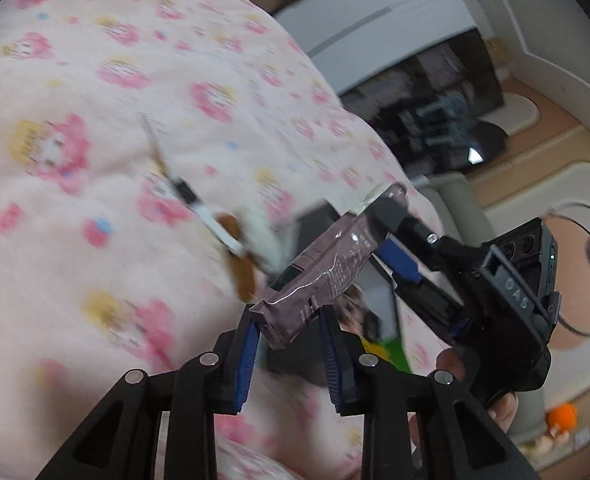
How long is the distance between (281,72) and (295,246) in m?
0.59

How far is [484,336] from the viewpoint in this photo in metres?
0.11

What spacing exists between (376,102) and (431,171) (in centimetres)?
86.4

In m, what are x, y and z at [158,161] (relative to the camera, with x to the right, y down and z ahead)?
(-0.162, -0.095, 0.259)

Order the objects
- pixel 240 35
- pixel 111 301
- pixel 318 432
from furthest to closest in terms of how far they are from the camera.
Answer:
pixel 240 35
pixel 318 432
pixel 111 301

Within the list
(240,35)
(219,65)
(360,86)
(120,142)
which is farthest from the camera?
(360,86)

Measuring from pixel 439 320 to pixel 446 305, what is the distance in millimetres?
11

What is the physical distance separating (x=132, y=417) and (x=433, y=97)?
2268 mm

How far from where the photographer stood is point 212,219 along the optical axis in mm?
302

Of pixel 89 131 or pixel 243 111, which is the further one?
pixel 243 111

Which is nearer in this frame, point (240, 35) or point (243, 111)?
point (243, 111)

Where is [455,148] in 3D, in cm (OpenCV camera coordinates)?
(146.5, -84.4, 185.8)

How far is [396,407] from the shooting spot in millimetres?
51

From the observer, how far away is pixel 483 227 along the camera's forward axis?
1.13 meters

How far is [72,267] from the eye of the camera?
0.473 feet

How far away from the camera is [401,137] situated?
1887mm

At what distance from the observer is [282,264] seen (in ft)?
1.17

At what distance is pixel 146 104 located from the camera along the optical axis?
24.9cm

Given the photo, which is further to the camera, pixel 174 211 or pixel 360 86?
pixel 360 86

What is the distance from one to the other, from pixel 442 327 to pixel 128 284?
0.822 ft

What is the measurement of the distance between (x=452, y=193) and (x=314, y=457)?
1537 millimetres

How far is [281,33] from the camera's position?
0.62 m

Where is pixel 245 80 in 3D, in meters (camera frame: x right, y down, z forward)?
(-0.107, -0.356, 0.473)
